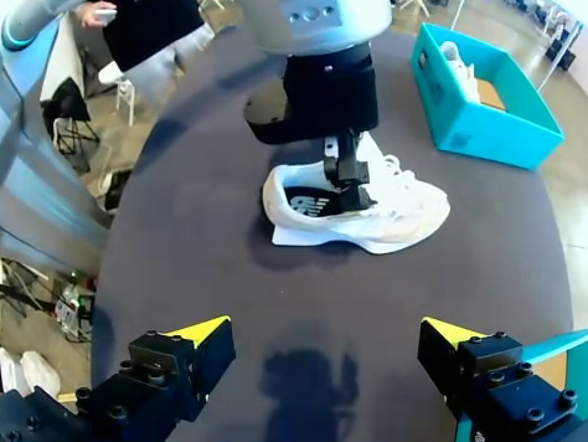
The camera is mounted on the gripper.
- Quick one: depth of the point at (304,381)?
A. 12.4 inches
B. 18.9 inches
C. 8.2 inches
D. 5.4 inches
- A.
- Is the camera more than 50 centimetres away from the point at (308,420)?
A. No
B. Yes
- A.
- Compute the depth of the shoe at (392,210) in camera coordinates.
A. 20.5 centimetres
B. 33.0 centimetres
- B.
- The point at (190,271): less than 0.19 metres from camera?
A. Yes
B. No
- B.
